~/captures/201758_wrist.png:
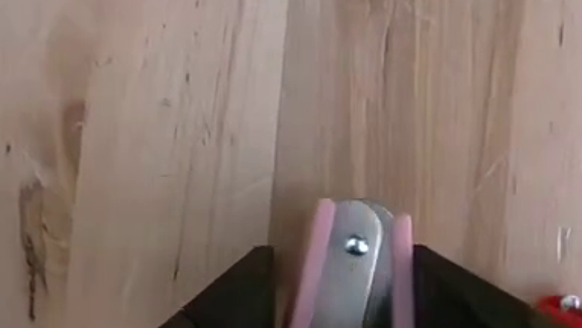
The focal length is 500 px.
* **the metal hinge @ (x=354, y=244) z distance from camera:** 9.1 cm.
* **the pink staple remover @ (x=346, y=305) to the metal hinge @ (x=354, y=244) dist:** 1.1 cm.
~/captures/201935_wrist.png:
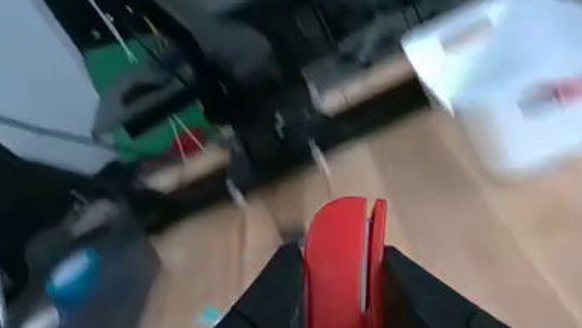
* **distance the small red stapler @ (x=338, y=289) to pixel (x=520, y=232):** 29.7 cm.
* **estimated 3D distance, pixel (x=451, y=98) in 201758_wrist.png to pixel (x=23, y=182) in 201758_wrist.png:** 9.4 cm.
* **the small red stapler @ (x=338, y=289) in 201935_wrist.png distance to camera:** 9.5 cm.
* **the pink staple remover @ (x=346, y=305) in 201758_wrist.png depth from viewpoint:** 8.8 cm.
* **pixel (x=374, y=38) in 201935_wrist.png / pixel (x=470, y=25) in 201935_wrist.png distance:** 280.8 cm.
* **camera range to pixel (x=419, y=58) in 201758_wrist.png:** 10.9 cm.
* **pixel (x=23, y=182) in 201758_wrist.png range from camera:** 10.5 cm.
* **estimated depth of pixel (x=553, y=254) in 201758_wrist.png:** 10.9 cm.
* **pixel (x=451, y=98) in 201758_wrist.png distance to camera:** 10.9 cm.
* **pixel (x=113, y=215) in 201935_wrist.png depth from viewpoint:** 54.8 cm.
